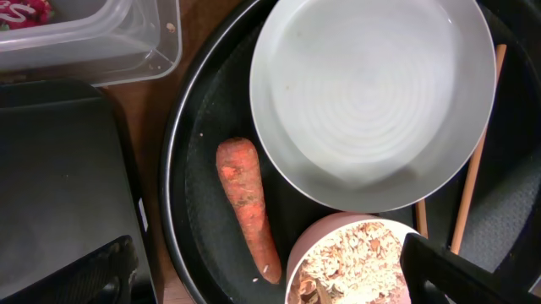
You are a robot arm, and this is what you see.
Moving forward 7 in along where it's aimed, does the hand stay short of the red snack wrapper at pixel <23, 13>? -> no
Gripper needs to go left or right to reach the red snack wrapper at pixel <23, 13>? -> left
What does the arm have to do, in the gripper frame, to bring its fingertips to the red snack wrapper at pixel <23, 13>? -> left 6.2 in, up 3.0 in, forward 4.8 in
